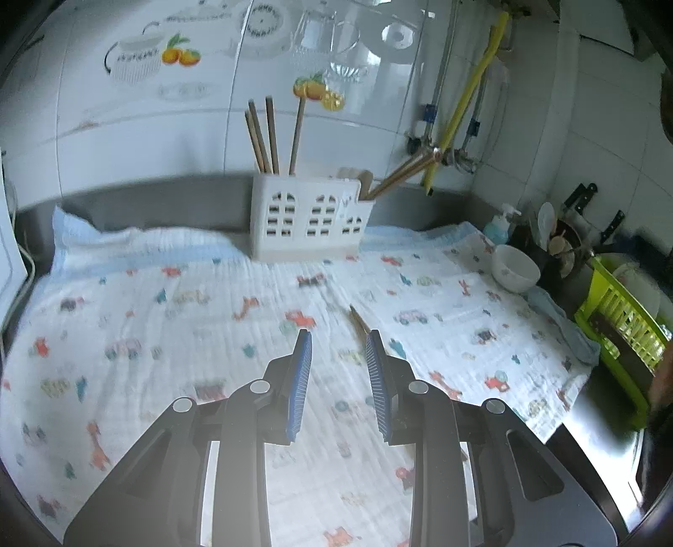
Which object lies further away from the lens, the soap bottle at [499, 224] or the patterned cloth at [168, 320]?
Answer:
the soap bottle
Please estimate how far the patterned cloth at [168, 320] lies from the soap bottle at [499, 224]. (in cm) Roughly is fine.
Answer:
68 centimeters
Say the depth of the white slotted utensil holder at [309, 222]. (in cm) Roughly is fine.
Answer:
38 centimeters
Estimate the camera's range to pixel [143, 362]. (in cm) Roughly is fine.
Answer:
20 centimeters
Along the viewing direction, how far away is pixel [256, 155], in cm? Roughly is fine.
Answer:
28 centimeters
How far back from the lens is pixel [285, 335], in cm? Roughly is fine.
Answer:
29 centimeters
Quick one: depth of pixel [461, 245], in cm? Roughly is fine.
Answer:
57 centimeters
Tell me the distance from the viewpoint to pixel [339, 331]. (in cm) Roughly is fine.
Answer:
31 centimeters
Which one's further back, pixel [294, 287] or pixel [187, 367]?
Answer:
pixel [294, 287]
